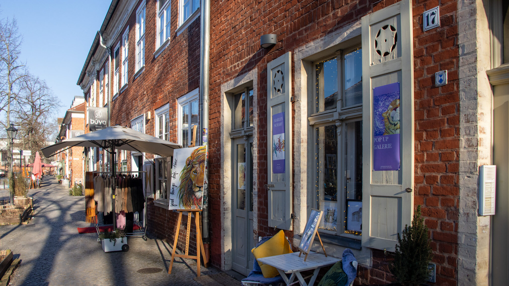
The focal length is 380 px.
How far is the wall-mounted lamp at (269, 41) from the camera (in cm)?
490.2
